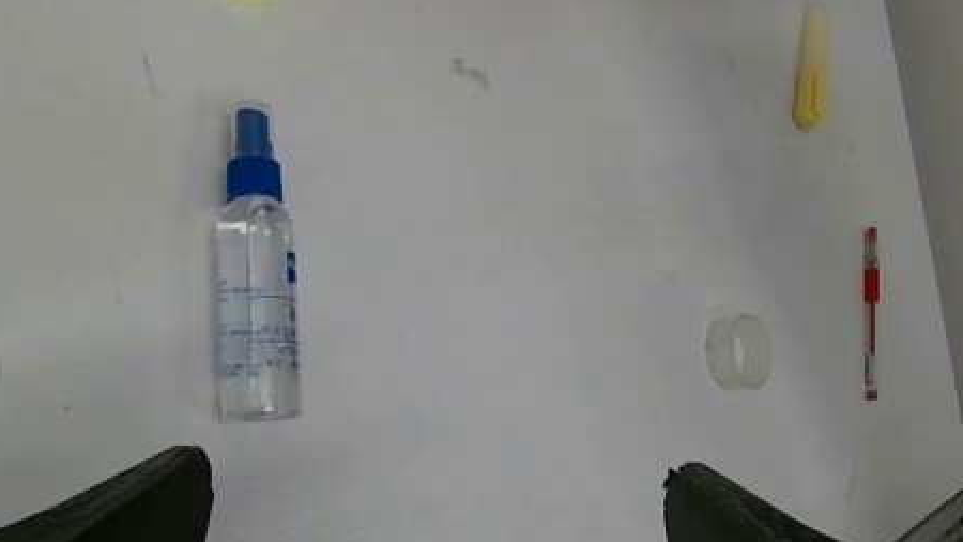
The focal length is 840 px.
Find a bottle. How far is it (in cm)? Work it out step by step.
Pixel: (260, 335)
Opposite edges: (254, 107), (260, 420)
Size in the image = sqrt((260 - 254)**2 + (420 - 107)**2) = 313 px
Actual size ~ 12.9 cm
Depth = focal length * actual size / size in the image = 840 * 12.9 / 313 = 34.6 cm
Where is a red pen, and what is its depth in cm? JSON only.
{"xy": [874, 234], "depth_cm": 73.0}
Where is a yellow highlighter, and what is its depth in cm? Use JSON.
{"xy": [812, 88], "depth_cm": 66.8}
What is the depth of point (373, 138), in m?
0.406
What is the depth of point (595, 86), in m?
0.513
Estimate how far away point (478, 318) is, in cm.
43.7
